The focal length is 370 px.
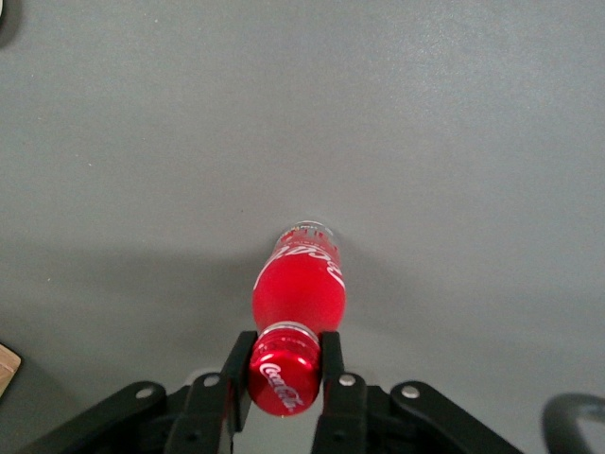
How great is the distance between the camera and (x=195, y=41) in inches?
10.92

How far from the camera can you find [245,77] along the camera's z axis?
28.1 centimetres

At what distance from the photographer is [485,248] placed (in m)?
0.300

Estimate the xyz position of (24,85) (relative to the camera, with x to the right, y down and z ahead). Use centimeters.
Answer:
(-22.5, -11.3, 28.7)

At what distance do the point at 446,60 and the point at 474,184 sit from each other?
0.324ft

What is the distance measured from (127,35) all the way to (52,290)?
22.4 centimetres

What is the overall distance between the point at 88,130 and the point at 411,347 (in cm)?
32.5

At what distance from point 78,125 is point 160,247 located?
0.117 meters

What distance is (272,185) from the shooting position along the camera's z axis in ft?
0.969

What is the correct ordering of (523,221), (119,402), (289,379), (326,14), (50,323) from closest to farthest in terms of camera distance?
(119,402) → (289,379) → (326,14) → (523,221) → (50,323)

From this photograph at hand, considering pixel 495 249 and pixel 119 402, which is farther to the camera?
pixel 495 249

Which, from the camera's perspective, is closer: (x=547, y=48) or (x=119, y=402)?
(x=119, y=402)

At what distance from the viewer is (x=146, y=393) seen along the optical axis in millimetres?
103

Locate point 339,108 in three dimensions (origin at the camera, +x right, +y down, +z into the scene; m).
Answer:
(0.026, -0.093, 0.283)

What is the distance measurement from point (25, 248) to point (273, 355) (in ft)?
0.976

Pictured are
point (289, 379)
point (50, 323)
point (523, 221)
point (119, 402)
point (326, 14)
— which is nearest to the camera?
point (119, 402)

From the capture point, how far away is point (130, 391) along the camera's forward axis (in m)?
0.102

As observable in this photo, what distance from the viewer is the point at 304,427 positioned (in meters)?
0.332

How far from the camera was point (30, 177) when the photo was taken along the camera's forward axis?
29.9 cm

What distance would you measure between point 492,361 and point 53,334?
1.284 feet

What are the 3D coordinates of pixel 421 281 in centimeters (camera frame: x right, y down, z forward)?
(9.6, 4.5, 30.6)

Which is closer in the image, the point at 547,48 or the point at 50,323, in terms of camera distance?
the point at 547,48

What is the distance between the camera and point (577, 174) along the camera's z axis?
28.8 centimetres
